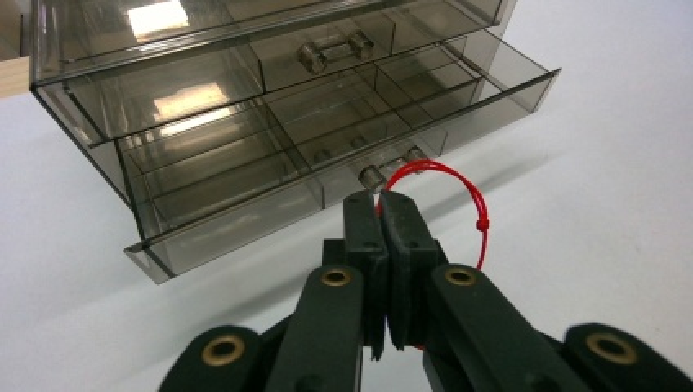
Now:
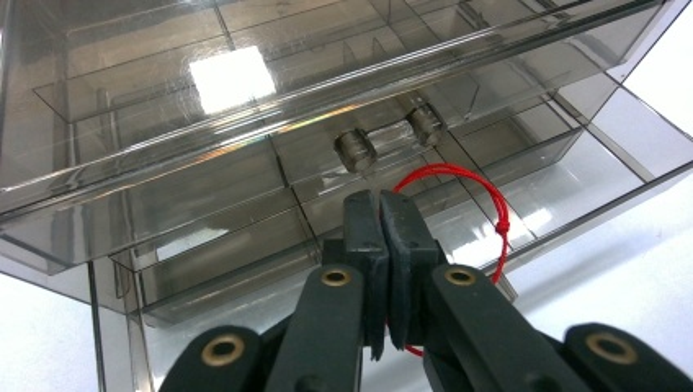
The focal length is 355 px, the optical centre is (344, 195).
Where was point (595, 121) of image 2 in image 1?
[490, 71]
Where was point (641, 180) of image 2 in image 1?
[521, 106]
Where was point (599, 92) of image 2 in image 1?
[488, 49]
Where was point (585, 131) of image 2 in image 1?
[485, 80]
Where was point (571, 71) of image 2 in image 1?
[459, 22]
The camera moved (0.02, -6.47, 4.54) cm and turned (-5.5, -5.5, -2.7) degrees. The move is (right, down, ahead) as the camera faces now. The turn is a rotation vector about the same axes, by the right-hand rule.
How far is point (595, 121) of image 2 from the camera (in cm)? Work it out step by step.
Same point in image 1: (490, 71)
Lens distortion: small
Without the rotation = (490, 71) rotated by (5.5, 5.5, 2.7) degrees = (546, 33)
Parallax in y = 33 - 121 = -88 px
Pixels from centre = 33 - 195 = -162 px
Depth = (focal length * move down - pixels from centre * move ahead) / parallax = (355 * (-6.47) - (-162) * 4.54) / (-88) = (-2296.85 - (-735.48)) / (-88) = -1561.37 / (-88) = 17.7 cm
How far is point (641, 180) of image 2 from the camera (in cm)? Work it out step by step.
Same point in image 1: (521, 106)
Lens distortion: small
Without the rotation = (521, 106) rotated by (5.5, 5.5, 2.7) degrees = (577, 73)
Parallax in y = 73 - 180 = -107 px
Pixels from centre = 73 - 195 = -122 px
Depth = (focal length * move down - pixels from centre * move ahead) / parallax = (355 * (-6.47) - (-122) * 4.54) / (-107) = (-2296.85 - (-553.88)) / (-107) = -1742.97 / (-107) = 16.3 cm
